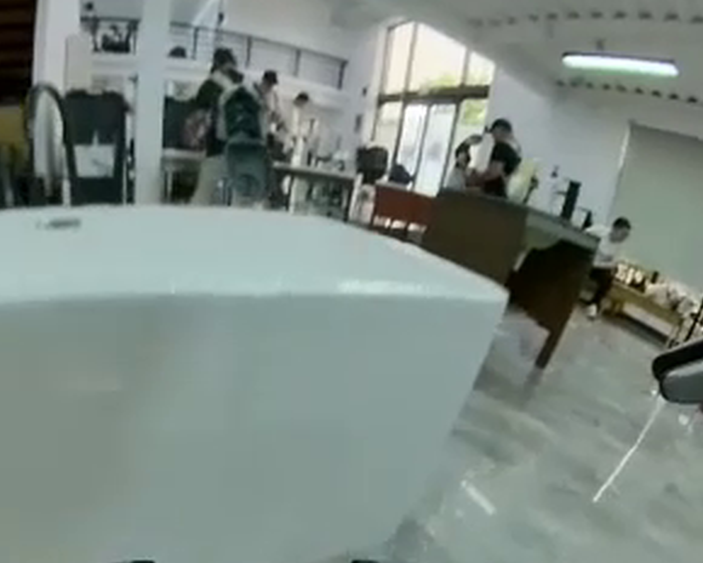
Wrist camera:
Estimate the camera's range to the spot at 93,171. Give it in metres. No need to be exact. 2.3 meters or so.
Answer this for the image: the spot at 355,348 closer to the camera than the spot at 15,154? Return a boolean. True
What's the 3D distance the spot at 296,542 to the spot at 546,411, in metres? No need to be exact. About 1.4 meters, straight-line.
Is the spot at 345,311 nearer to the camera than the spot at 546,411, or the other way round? The spot at 345,311 is nearer.
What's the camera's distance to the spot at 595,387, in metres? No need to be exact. The spot at 595,387 sits about 2.0 meters away.
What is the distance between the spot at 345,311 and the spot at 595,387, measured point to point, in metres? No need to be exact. Just about 2.3 meters.
